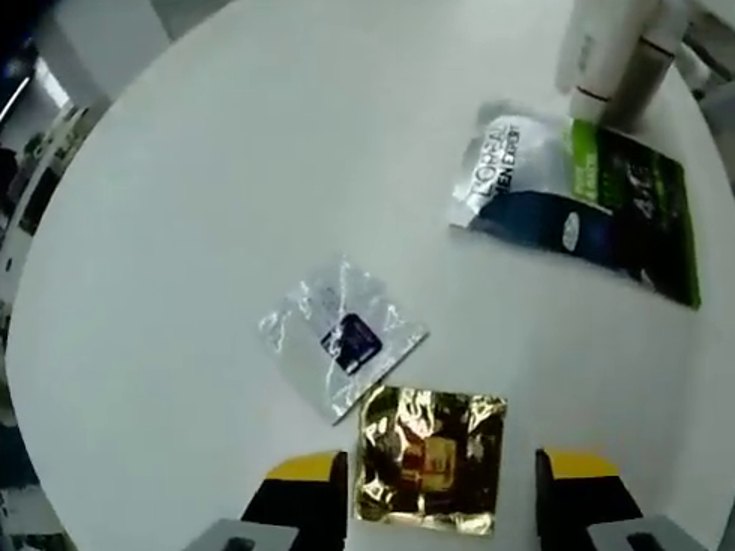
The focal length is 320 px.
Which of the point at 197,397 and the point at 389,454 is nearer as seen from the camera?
the point at 389,454

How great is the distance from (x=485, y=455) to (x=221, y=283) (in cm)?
16.7

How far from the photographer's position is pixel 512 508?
9.8 cm

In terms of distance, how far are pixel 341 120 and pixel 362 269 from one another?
4.75 inches

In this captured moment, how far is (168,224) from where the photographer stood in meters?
0.213

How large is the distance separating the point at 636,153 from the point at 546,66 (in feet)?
0.387

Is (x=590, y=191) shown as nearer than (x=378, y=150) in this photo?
Yes

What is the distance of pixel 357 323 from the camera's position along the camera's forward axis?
14.6cm

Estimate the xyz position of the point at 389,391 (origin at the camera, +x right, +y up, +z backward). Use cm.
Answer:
(0.9, -5.0, -13.1)

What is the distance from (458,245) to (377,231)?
4.2 cm

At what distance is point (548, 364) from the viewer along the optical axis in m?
0.119

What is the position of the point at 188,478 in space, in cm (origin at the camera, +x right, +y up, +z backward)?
(-11.2, -10.8, -13.5)

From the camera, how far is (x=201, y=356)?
16.0 cm

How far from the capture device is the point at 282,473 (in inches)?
3.26

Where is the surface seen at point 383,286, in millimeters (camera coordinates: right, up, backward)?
(7, -5, -151)

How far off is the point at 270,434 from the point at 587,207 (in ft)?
0.663

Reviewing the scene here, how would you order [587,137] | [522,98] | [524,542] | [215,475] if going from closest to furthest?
[524,542] → [215,475] → [587,137] → [522,98]

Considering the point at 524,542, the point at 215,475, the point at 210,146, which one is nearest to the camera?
the point at 524,542

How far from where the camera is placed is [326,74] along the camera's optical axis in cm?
24.5

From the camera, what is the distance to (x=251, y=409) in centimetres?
14.2

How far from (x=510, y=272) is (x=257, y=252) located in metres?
0.137

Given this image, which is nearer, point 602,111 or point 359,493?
point 359,493

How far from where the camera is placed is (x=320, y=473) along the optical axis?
0.081 metres
